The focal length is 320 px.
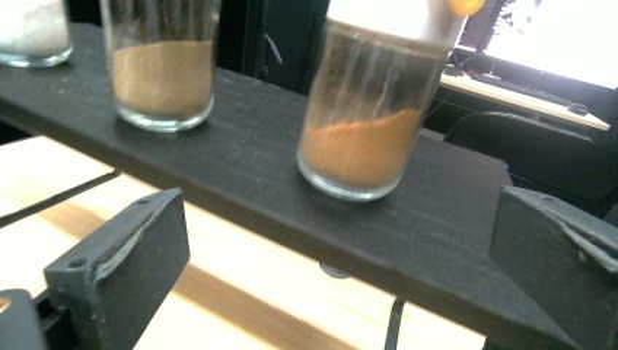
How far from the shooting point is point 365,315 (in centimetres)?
27.1

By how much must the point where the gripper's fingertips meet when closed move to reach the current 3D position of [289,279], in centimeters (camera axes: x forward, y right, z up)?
(17.3, -2.6, -8.8)

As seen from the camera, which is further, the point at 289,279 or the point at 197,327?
the point at 289,279

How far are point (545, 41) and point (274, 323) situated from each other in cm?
188.9

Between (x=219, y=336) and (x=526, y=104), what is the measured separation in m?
1.797

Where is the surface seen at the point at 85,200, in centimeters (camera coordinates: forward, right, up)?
(30.5, -21.6, -2.5)

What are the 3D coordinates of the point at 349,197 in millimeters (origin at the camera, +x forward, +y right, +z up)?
(147, 19, -11)

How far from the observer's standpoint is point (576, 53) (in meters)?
1.497

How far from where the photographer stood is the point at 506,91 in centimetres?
162.2

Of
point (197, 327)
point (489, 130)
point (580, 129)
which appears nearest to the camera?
point (197, 327)

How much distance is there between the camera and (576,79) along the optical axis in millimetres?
1536

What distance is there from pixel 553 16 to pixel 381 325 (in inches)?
72.35

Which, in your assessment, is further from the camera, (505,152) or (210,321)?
(505,152)

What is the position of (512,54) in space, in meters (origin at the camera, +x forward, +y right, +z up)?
(1.581, 1.025, 0.603)

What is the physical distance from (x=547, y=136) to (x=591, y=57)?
1.004 m

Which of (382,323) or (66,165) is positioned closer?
(382,323)

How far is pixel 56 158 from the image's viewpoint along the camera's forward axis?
0.344m

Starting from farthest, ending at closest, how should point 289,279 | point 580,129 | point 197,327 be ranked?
point 580,129 > point 289,279 > point 197,327

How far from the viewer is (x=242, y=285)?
0.880ft

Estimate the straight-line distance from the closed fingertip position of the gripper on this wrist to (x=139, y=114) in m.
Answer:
0.116

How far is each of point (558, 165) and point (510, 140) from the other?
0.144m

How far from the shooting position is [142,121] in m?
0.164

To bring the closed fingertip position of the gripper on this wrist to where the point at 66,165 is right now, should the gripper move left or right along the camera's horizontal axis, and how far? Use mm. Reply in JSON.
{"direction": "left", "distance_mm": 270}

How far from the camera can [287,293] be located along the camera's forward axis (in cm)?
27.2

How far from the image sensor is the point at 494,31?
1530mm

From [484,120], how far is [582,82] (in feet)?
3.552

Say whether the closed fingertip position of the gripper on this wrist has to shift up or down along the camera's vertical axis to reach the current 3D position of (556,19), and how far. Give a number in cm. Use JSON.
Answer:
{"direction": "up", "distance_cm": 73.2}
